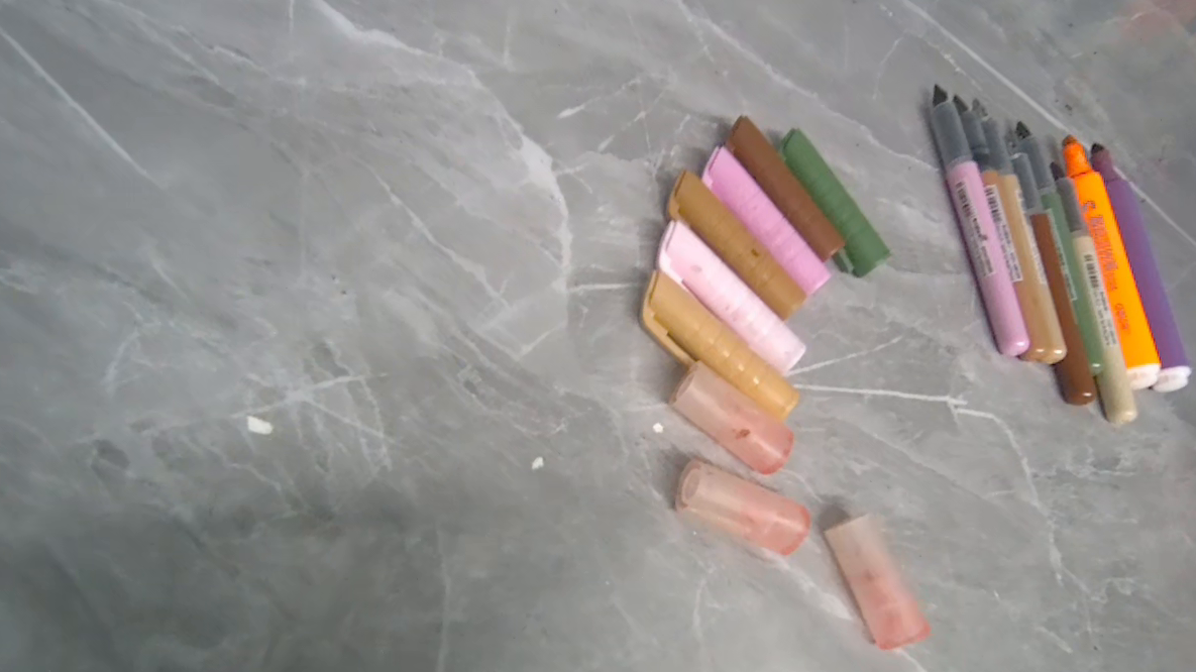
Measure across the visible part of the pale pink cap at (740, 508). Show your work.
Physical span ≈ 4.0 cm
Opposite edges: (679, 482), (804, 537)
Apparent span = √((804 - 679)² + (537 - 482)²) = 137 px
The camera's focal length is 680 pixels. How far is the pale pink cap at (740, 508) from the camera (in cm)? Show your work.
Distance from the camera = focal length · physical span / apparent span = 680 · 4.0 / 137 = 19.9 cm
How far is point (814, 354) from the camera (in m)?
0.236
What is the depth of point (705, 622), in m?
0.189
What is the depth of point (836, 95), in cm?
28.9
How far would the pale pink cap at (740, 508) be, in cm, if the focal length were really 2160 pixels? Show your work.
Distance from the camera = focal length · physical span / apparent span = 2160 · 4.0 / 137 = 63.1 cm
